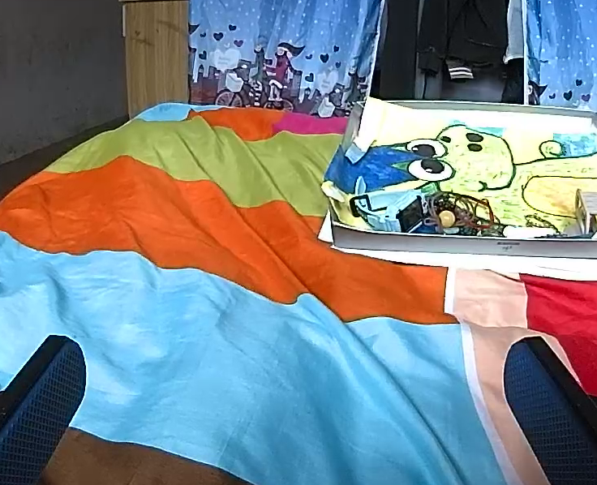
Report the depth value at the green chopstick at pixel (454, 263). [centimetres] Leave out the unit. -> Not in the image.
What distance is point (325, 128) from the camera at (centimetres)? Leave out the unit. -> 77.8
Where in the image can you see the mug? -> Mug not found.
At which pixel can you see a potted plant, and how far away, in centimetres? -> No potted plant in this image.
